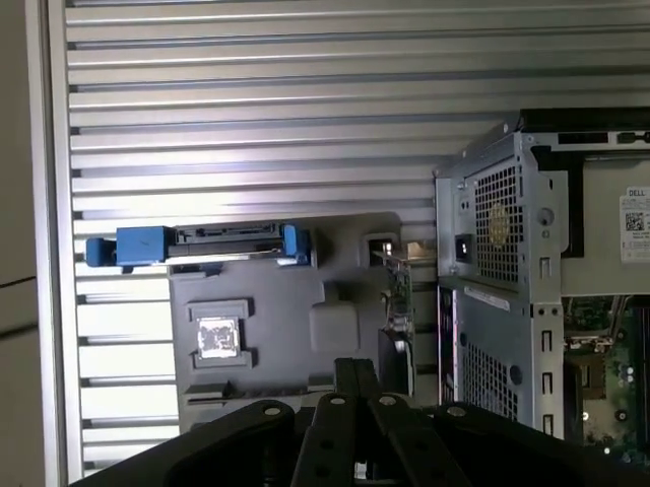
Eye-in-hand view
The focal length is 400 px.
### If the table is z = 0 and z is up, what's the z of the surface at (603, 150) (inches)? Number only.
6.3

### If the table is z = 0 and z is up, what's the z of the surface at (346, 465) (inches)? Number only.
11.5

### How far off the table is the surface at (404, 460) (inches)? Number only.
11.4

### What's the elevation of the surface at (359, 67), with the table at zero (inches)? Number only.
0.0

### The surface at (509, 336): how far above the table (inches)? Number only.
5.5

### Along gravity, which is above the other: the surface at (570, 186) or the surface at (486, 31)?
surface at (570, 186)

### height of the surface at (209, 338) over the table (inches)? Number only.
0.6

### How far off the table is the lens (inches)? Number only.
14.7

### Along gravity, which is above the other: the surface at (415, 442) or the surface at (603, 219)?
surface at (415, 442)

